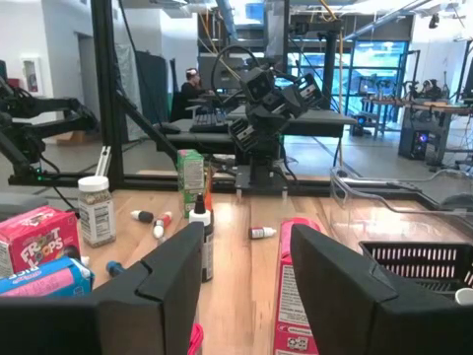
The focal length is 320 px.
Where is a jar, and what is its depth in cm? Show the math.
Position in the image: (99, 231)
Edge pixels: (80, 212), (113, 209)
Apparent size = √((113 - 80)² + (212 - 209)²) = 33 px
Real size ≈ 5.0 cm
Depth = focal length · real size / apparent size = 320 · 5.0 / 33 = 48.5 cm
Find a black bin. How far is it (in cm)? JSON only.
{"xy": [448, 266], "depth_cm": 42.8}
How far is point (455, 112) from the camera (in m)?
3.939
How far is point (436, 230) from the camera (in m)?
0.528
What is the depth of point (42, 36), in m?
4.370
